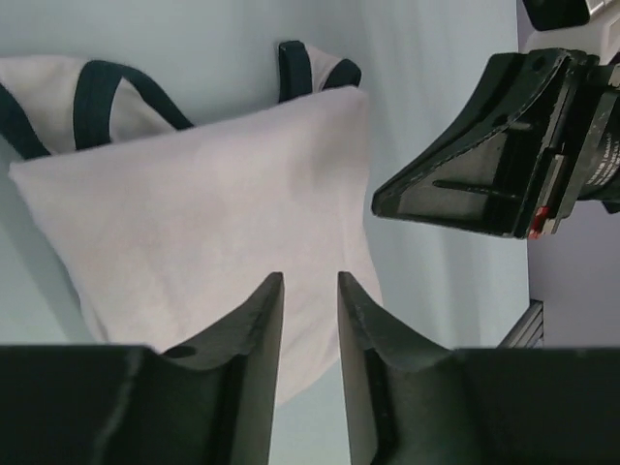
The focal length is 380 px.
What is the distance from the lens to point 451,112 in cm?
44.6

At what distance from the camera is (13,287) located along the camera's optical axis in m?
0.186

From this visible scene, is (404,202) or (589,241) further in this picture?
(589,241)

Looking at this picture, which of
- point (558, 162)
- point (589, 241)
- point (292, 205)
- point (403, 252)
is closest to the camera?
point (558, 162)

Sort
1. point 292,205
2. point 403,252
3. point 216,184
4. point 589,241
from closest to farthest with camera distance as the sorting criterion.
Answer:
point 216,184, point 292,205, point 403,252, point 589,241

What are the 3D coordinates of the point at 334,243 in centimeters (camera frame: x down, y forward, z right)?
(0.7, 31.3, 1.5)

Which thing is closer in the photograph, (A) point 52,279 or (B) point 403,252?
(A) point 52,279

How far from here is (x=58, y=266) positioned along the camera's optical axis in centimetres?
19.8

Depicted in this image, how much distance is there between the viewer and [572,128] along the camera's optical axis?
0.195m

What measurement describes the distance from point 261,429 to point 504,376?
66 mm

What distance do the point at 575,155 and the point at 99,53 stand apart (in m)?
0.260

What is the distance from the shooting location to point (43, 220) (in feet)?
0.575

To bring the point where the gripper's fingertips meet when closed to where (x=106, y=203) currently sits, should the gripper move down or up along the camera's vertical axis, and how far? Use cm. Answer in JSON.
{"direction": "up", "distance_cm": 3.4}

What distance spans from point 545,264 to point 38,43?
0.791 metres

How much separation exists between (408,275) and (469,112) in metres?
0.242

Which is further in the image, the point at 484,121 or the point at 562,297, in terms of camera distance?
the point at 562,297

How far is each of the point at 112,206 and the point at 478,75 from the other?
1.529 feet

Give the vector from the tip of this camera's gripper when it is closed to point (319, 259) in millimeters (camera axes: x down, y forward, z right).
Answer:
(2, 154, 4)

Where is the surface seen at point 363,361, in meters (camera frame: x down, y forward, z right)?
(0.024, 0.070, 0.009)

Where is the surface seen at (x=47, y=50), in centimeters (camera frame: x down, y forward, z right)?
(-9.3, 18.8, -13.7)

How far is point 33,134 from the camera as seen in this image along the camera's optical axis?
177 mm

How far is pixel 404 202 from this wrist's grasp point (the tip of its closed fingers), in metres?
0.086

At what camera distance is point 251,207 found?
256mm

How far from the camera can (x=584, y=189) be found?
0.710 ft

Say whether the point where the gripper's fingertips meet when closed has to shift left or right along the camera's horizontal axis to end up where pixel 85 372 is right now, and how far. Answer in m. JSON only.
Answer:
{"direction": "left", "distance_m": 0.018}

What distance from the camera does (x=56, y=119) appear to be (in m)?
0.187

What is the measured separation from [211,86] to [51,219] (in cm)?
12.8
